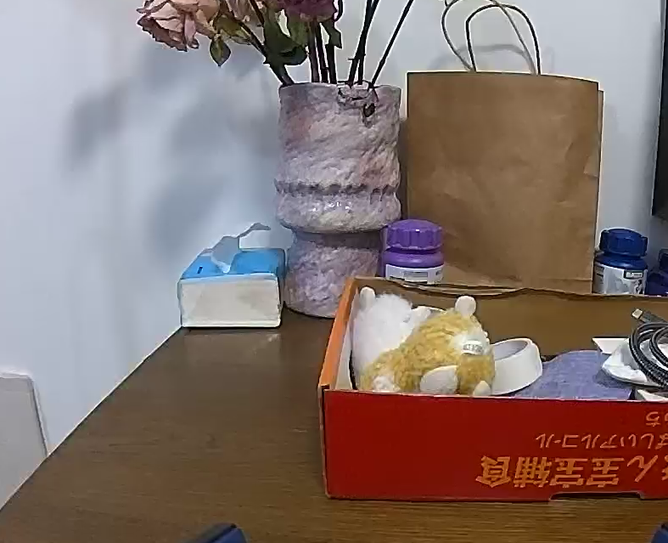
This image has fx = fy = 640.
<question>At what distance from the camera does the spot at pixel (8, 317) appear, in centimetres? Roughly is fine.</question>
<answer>87 centimetres</answer>
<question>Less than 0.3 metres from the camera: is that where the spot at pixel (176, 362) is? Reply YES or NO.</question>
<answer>NO</answer>
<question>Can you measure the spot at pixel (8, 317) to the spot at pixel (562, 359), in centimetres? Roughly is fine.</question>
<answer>79 centimetres</answer>
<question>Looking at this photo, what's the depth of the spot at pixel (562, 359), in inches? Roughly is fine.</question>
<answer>17 inches</answer>
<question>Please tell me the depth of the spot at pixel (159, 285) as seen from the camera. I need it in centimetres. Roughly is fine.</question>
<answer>81 centimetres</answer>
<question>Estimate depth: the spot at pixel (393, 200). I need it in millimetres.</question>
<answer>642 millimetres</answer>
